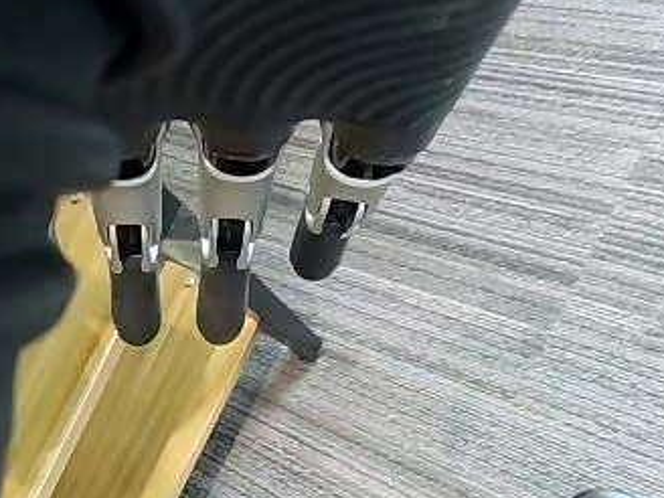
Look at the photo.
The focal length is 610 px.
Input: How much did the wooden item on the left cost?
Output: Can't tell from the photo.
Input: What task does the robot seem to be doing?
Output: It's not clear, but the robot hand is positioned over a wooden item above a carpeted floor.
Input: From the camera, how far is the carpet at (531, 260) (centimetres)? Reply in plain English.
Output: The camera is 61.9 cm from the carpet at (531, 260).
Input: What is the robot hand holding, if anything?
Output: Nothing that can be seen.
